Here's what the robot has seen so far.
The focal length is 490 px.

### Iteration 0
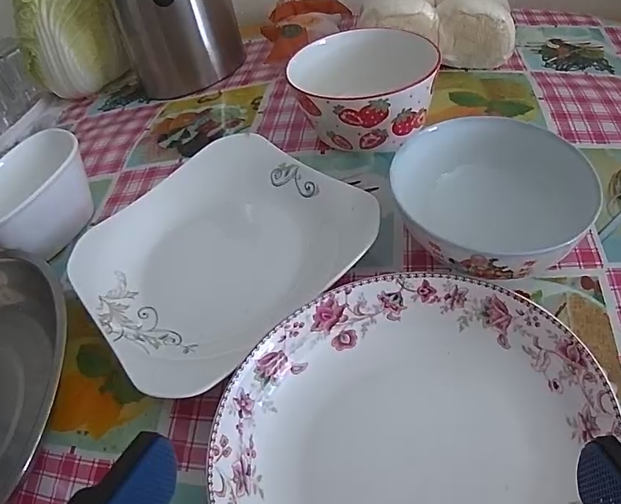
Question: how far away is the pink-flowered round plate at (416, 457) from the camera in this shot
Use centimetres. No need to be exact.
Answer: 20 centimetres.

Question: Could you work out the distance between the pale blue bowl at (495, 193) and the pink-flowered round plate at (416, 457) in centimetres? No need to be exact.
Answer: 16 centimetres.


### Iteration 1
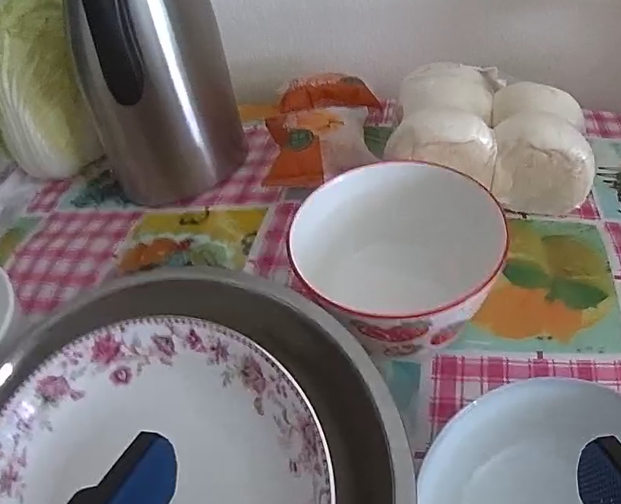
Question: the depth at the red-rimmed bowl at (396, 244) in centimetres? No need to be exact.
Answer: 30 centimetres.


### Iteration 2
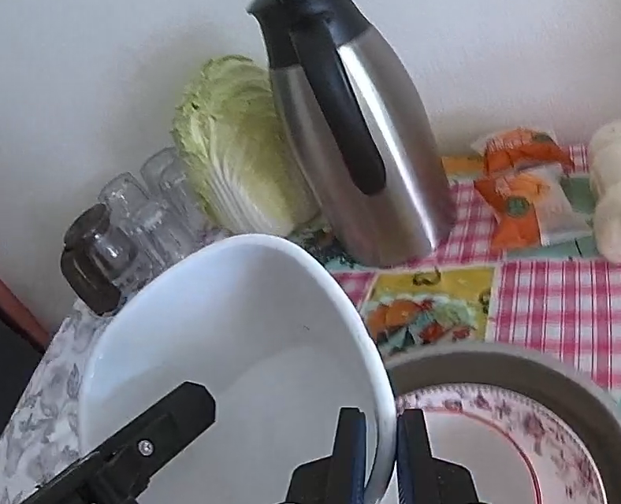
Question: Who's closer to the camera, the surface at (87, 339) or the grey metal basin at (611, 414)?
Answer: The grey metal basin at (611, 414).

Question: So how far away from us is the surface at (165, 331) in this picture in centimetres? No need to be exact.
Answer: 17 centimetres.

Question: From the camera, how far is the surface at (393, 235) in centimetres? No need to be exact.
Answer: 45 centimetres.


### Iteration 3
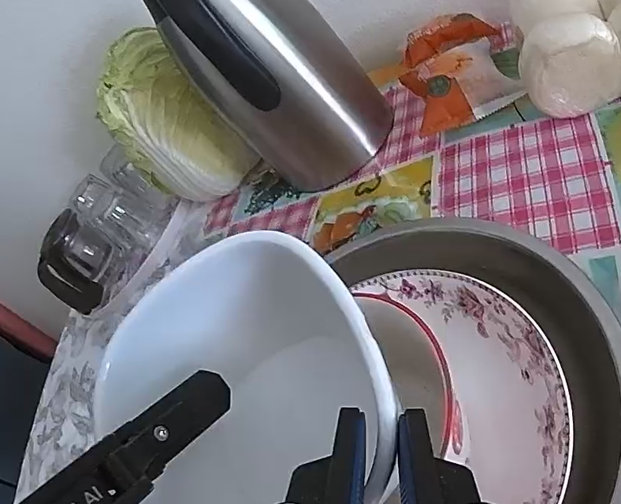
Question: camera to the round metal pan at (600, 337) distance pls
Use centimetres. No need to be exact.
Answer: 17 centimetres.

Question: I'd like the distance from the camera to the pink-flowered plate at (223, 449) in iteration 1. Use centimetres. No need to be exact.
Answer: 21 centimetres.

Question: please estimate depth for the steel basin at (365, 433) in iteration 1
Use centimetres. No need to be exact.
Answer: 18 centimetres.

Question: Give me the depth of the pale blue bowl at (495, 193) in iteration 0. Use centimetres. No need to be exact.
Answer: 27 centimetres.

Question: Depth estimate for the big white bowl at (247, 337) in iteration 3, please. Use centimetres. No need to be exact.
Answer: 18 centimetres.

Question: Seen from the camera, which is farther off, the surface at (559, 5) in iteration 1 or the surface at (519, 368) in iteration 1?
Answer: The surface at (559, 5) in iteration 1.

